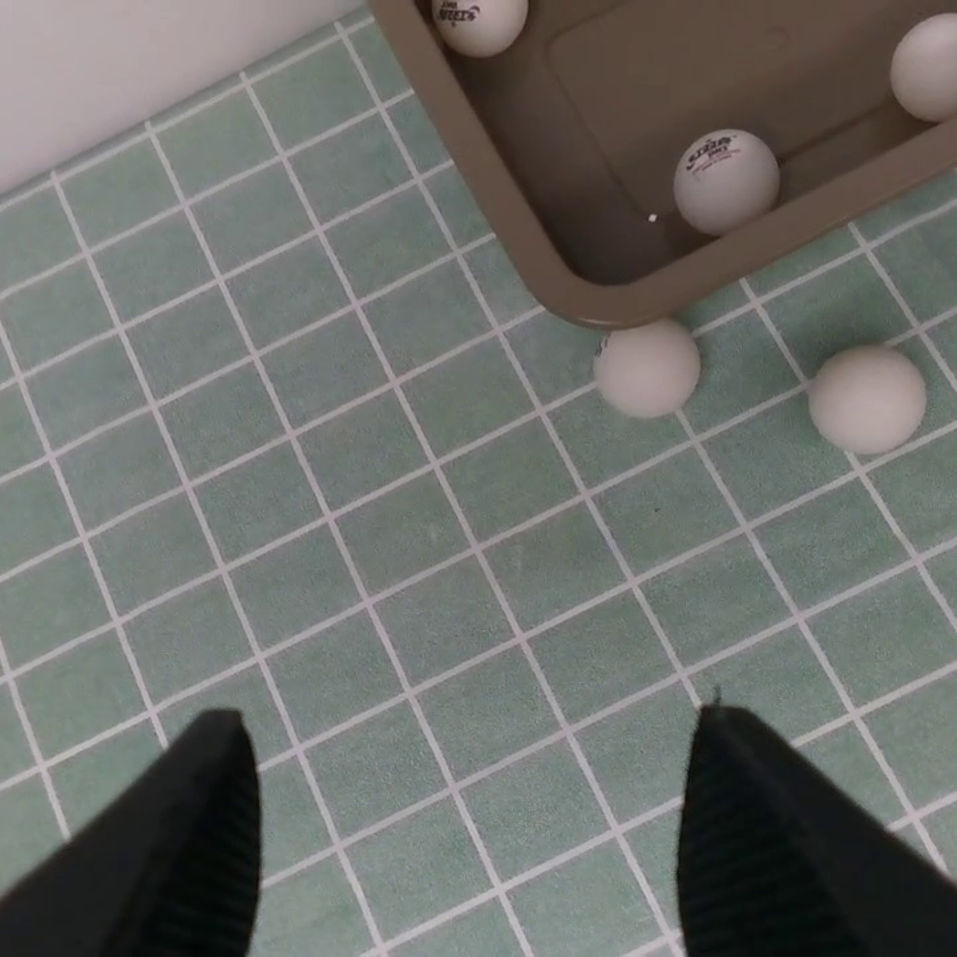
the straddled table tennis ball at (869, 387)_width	4cm
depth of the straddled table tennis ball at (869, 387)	43cm
